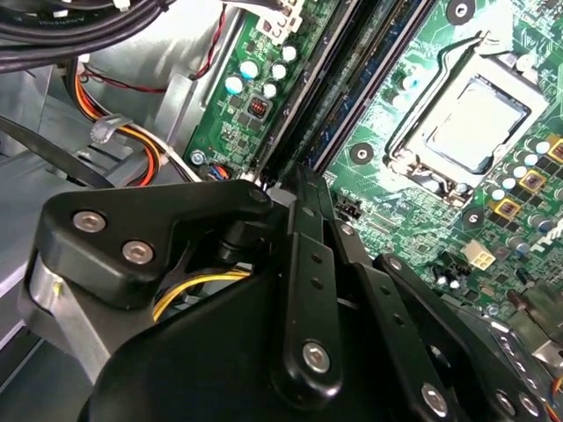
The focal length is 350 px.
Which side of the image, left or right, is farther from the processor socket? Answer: Left
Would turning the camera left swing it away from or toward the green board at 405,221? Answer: Away from
